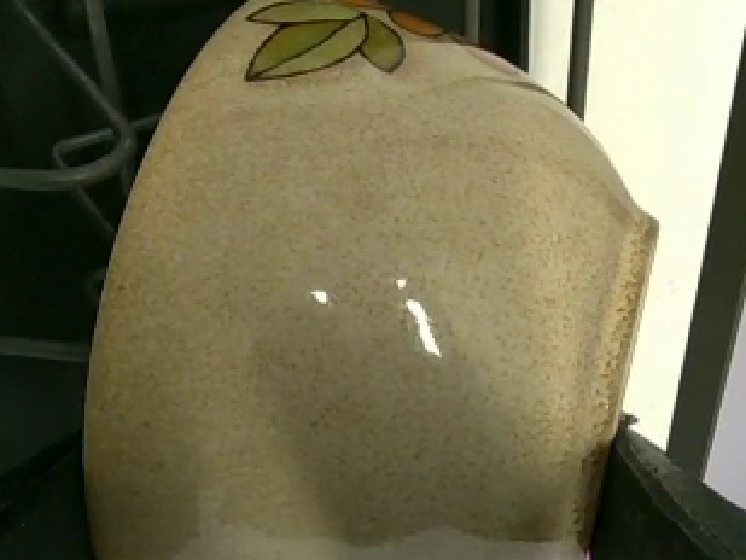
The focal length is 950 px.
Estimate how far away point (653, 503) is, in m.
0.11
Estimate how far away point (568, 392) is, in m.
0.12
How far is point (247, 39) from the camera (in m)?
0.13
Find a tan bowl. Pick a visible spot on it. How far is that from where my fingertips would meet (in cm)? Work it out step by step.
Where the fingertips would meet: at (353, 440), depth: about 14.9 cm
Tan bowl: at (373, 298), depth: about 11.5 cm
Forward = object depth - fingertip depth = 11.5 - 14.9 = -3.4 cm
Right of the fingertips: about 0.4 cm
Down from the fingertips: about -2.1 cm
Distance = sqrt(forward^2 + right^2 + down^2) = sqrt((-3.4)^2 + 0.4^2 + (-2.1)^2) = 4.0 cm
